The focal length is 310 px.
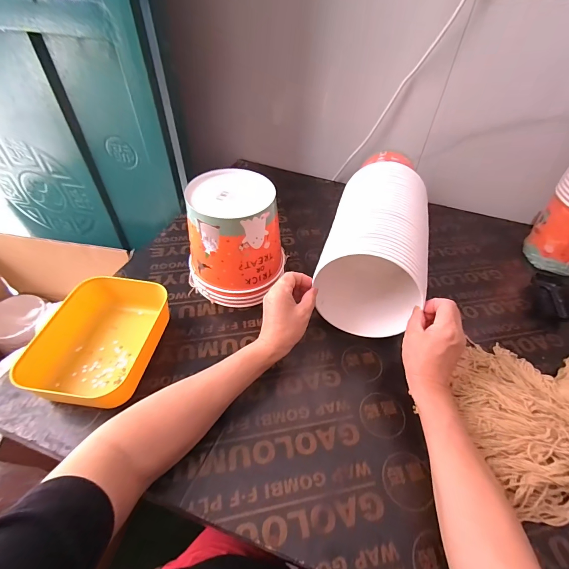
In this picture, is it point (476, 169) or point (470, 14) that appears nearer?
point (470, 14)

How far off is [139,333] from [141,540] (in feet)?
1.146

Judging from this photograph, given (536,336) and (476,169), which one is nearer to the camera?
(536,336)

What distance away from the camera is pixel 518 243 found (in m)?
0.697

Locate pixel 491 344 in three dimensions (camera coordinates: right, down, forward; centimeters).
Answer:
(35.0, 10.3, 50.7)

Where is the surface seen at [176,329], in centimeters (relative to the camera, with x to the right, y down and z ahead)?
(-17.4, 7.5, 50.8)

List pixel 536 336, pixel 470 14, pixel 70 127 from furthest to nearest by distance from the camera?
pixel 70 127 > pixel 470 14 > pixel 536 336

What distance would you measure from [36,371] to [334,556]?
42.6cm

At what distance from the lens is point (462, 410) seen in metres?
0.393

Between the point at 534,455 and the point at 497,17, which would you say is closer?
the point at 534,455

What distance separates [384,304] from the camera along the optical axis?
0.546m

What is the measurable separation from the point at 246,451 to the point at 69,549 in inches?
7.70

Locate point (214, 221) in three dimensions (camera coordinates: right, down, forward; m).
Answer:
(-0.095, -0.084, 0.437)

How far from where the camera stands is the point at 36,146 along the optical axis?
727 mm

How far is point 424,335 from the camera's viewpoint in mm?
381

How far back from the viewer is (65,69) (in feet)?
2.029

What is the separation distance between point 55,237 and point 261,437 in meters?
0.897

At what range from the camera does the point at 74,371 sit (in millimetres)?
447

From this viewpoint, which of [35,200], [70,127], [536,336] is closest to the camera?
[536,336]

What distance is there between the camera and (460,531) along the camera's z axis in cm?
27.3

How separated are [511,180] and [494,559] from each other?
777mm

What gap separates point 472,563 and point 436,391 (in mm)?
156

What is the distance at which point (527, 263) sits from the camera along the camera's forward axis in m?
0.661
